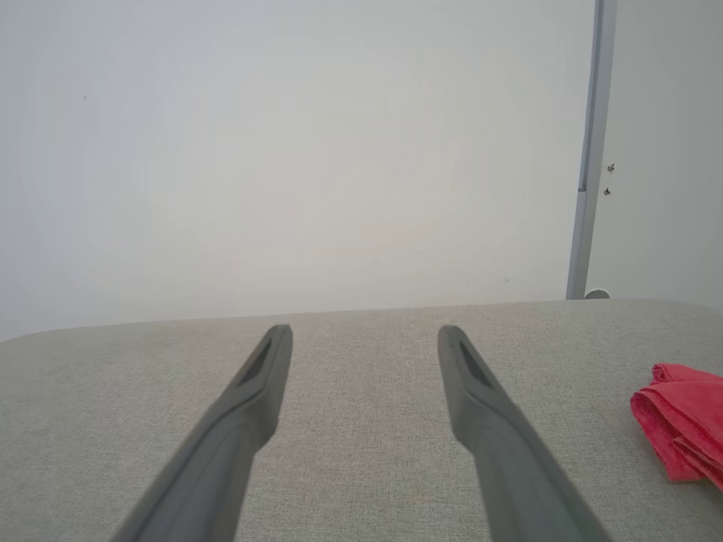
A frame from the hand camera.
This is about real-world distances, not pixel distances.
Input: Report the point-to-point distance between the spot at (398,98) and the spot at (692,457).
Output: 50.1 centimeters
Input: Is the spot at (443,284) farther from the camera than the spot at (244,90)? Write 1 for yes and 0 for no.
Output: 1
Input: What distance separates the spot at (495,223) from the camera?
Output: 60.5 centimeters
